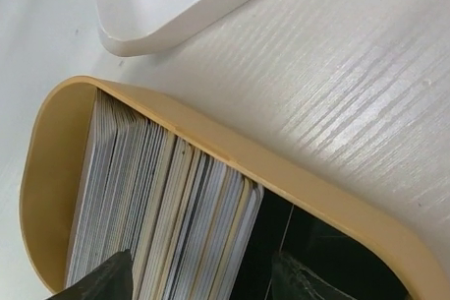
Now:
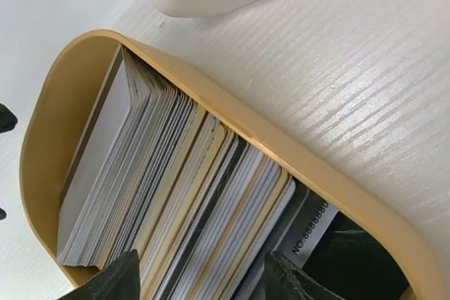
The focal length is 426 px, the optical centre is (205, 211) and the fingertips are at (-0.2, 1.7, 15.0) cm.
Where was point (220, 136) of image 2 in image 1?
[189, 156]
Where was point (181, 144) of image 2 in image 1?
[159, 169]
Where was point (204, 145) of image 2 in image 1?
[178, 166]
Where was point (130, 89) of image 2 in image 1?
[100, 125]
